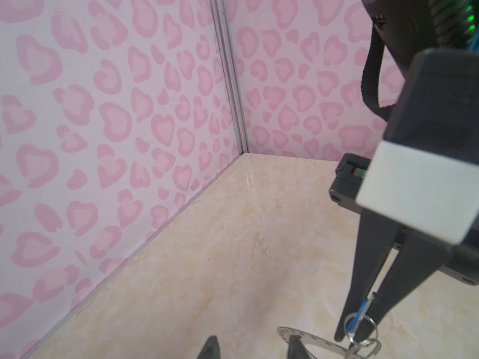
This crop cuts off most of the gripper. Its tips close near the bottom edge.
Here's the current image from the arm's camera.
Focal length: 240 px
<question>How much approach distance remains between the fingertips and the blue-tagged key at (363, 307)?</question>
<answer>The blue-tagged key at (363, 307): 3.8 cm.</answer>
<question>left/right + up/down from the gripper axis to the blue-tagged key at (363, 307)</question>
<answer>Move 6.5 cm right and 2.1 cm down.</answer>
